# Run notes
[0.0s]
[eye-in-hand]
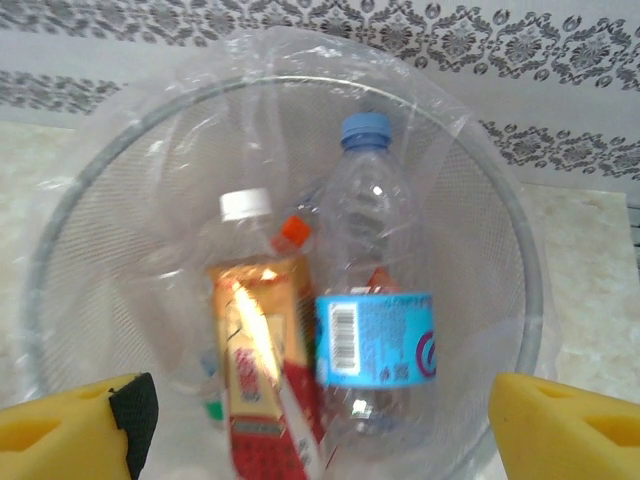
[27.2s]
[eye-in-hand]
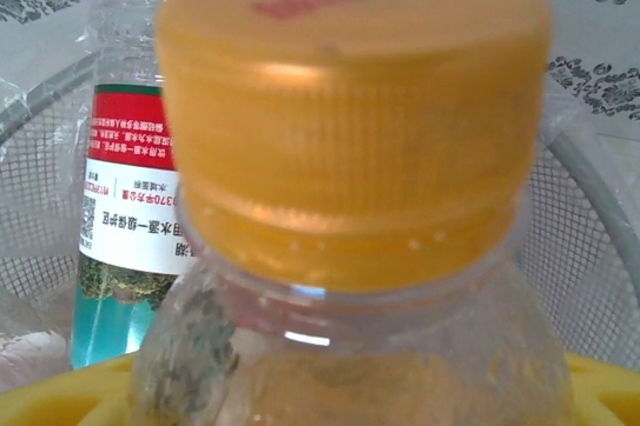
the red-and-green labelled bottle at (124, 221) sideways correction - 5.5 centimeters left.
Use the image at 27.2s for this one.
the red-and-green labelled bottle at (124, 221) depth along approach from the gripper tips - 2.9 centimeters.
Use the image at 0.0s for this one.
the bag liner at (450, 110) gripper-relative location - 7.7 centimeters right, then 4.3 centimeters up, then 17.4 centimeters forward.
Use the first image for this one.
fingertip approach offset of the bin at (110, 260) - 14.4 centimeters.
